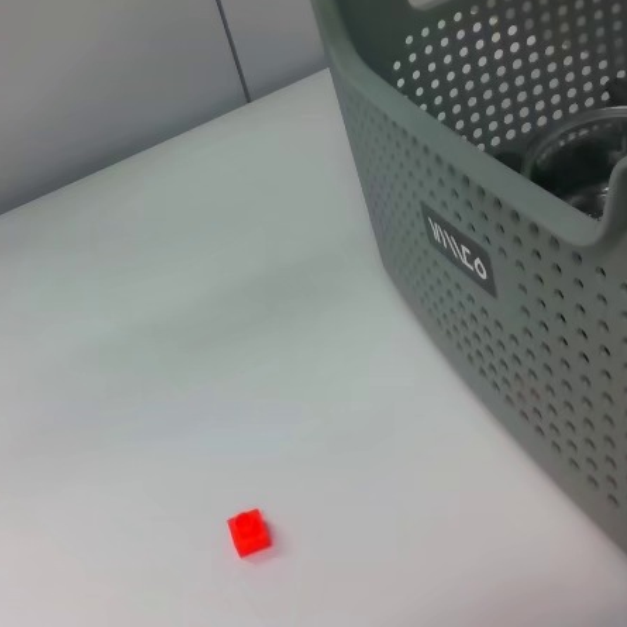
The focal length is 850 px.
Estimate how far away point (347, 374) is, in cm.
45.7
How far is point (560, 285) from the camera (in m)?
0.272
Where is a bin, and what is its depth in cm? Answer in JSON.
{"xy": [499, 231], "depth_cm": 29.9}
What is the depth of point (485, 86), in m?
0.509
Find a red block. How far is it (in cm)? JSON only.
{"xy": [250, 531], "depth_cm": 38.9}
